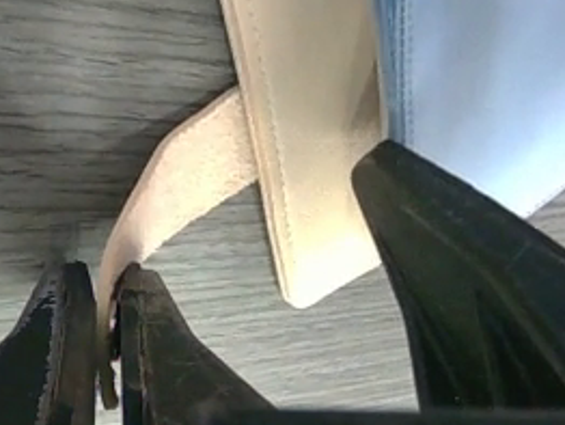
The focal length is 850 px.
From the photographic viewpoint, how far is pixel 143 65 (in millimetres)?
133

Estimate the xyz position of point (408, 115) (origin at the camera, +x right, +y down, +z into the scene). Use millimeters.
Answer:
(21, -17, 153)

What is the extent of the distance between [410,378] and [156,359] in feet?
0.53

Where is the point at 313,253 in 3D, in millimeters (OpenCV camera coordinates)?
(6, 8, 176)

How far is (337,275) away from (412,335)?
3.3 cm

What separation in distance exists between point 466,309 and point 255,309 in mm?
63

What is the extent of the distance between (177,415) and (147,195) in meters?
0.07

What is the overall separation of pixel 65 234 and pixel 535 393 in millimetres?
77

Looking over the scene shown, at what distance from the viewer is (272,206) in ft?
0.54

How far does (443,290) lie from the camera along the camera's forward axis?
14.0 cm

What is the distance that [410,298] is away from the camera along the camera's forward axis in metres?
0.15

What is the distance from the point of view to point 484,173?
177mm

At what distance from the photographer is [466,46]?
0.15m

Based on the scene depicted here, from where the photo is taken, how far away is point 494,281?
0.407 ft

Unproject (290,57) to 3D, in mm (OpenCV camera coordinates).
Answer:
(1, -26, 144)

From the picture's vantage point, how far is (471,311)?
0.13 metres

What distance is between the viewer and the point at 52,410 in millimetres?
81

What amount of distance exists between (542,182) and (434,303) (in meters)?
0.06
